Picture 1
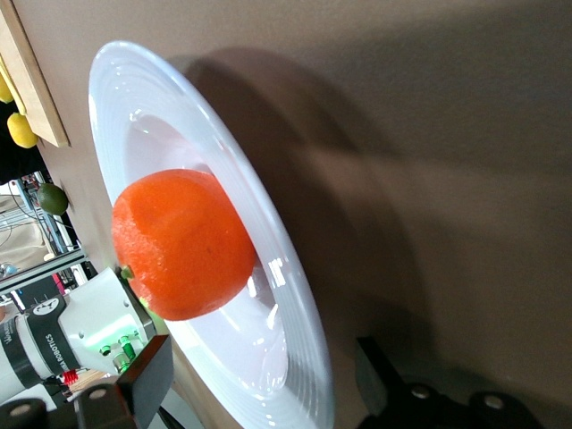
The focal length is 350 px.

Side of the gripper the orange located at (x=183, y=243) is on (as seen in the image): left
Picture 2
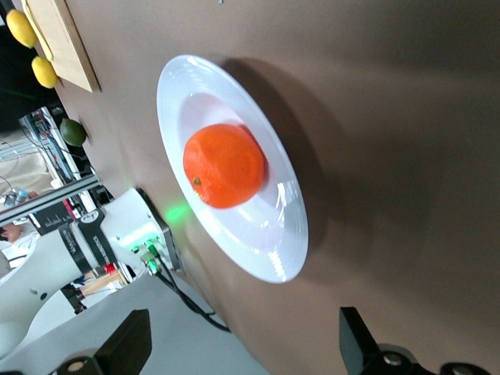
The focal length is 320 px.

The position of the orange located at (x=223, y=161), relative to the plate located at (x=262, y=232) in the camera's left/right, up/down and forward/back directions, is 2.9 cm to the left, 6.4 cm up and 7.1 cm back.
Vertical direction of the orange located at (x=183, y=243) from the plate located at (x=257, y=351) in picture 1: up
